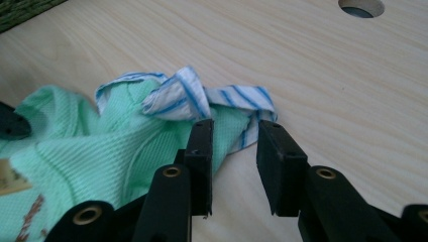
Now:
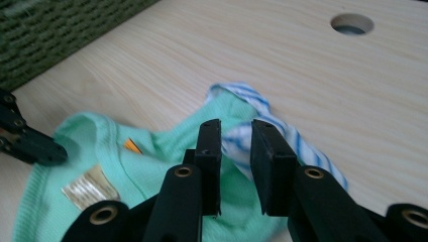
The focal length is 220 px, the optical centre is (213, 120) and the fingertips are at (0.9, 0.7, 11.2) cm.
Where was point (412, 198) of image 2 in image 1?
[409, 194]
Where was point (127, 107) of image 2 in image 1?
[106, 78]
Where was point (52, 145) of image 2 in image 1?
[12, 116]
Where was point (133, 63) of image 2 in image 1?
[116, 28]
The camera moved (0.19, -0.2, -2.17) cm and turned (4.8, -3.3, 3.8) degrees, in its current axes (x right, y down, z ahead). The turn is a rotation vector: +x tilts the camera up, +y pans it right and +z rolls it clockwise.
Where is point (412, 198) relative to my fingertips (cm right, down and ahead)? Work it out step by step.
In image 1: (409, 194)
Lens distortion: small
Without the rotation = (409, 194) rotated by (-4.8, 3.3, -3.8) degrees = (445, 205)
Shift in x = 445 - 412 = 33 px
Pixels from centre = 445 - 213 = 232 px
Depth = (focal length * move right - pixels from centre * move ahead) / shift = (220 * 0.19 - 232 * (-2.17)) / 33 = (41.8 - (-503.44)) / 33 = 545.24 / 33 = 16.5 cm
Right of the camera = (x - centre x) * depth / focal length = (412 - 213) * 16.5 / 220 = 14.9 cm
Down from the camera = (y - centre y) * depth / focal length = (198 - 120) * 16.5 / 220 = 5.8 cm
Offset = (right, down, depth) - fingertips = (14.9, 5.8, 16.5) - (0.9, 0.7, 11.2) = (14.0, 5.1, 5.3) cm
Between the fingers? no
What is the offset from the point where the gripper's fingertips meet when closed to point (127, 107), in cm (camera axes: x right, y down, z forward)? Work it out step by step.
In image 1: (106, 78)
Lens distortion: small
Without the rotation = (106, 78) rotated by (-4.8, 3.3, -3.8) degrees = (120, 104)
Shift in x = 120 - 127 = -7 px, too small to triangulate
Depth by eye ~ 24.6 cm
Right of the camera = (x - centre x) * depth / focal length = (127 - 213) * 24.6 / 220 = -9.6 cm
Down from the camera = (y - centre y) * depth / focal length = (107 - 120) * 24.6 / 220 = -1.5 cm
Offset = (right, down, depth) - fingertips = (-9.6, -1.5, 24.6) - (0.9, 0.7, 11.2) = (-10.5, -2.2, 13.4) cm
Between the fingers? no
